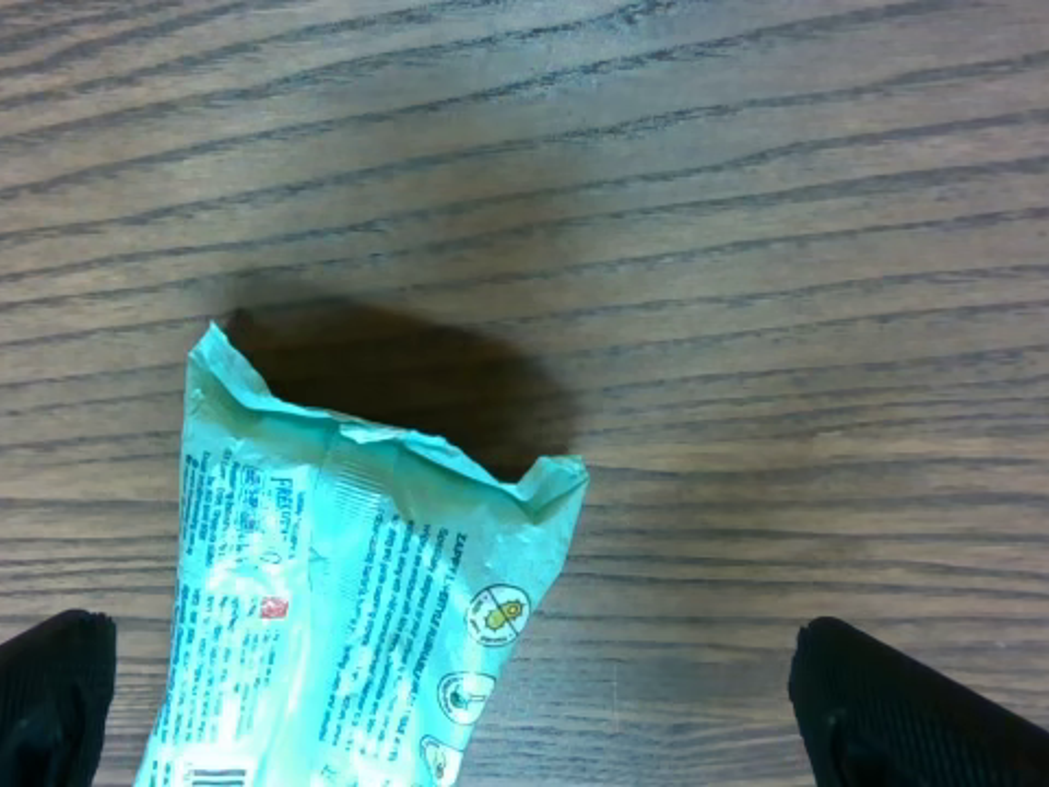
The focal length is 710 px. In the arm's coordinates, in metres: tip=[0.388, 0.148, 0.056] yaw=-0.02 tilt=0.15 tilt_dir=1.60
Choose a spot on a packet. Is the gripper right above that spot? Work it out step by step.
Packet: at (368, 565)
Where the gripper would land: (459, 537)
Gap right in the picture ≈ -0.017 m
Gap up in the picture ≈ -0.007 m
Picture right, in the arm's axes = (cos(yaw), sin(yaw)) = (cos(-0.02), sin(-0.02)) = (1.000, -0.020)
Picture up, in the arm's axes = (-sin(yaw), cos(yaw)) = (0.020, 1.000)
Move = gap right * picture right + gap up * picture up = -0.017 * (1.000, -0.020) + (-0.007) * (0.020, 1.000) = (-0.017, -0.007) m
Target = tip + move = (0.388, 0.148) + (-0.017, -0.007) = (0.371, 0.141) m
Length of the move = sqrt((-0.017)^2 + (-0.007)^2) = 0.018 m
Lined up (within 0.02 m)? 0.018 < 0.02, so yes
